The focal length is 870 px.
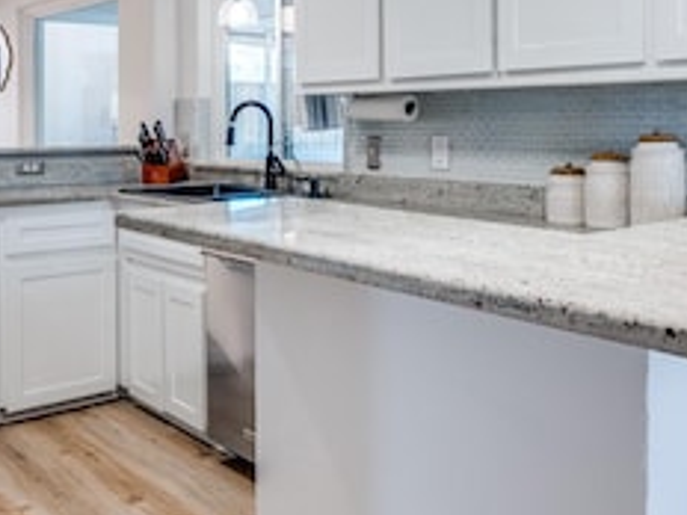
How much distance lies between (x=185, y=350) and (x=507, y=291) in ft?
8.41

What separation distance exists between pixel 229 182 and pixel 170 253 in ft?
2.62

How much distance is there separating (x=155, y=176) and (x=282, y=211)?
2.59 meters

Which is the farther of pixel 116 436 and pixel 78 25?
pixel 78 25

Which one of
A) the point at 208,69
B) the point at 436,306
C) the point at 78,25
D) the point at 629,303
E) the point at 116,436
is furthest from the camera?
the point at 78,25

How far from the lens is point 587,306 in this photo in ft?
2.70

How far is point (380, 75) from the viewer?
2884 millimetres

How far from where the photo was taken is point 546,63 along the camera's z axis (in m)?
2.33

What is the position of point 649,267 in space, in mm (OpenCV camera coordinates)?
(360, 8, 1024)

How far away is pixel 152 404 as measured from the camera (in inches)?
143

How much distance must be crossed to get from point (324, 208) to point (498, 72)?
1062mm

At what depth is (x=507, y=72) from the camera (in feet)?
8.08

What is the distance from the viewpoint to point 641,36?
6.89 ft

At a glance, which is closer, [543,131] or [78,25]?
[543,131]

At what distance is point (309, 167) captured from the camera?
12.1 feet

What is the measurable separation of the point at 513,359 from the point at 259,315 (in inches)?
21.5

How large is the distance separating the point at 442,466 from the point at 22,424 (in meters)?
2.81

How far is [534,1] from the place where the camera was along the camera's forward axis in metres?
2.33

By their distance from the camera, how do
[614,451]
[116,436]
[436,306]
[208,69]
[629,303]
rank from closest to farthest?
1. [629,303]
2. [614,451]
3. [436,306]
4. [116,436]
5. [208,69]

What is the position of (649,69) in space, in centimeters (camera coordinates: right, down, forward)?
(77, -47, 211)

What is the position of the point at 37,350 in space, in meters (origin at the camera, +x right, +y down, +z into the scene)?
(-1.24, 0.36, 3.64)

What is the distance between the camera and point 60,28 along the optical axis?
6523 millimetres

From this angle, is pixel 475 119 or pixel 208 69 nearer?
pixel 475 119
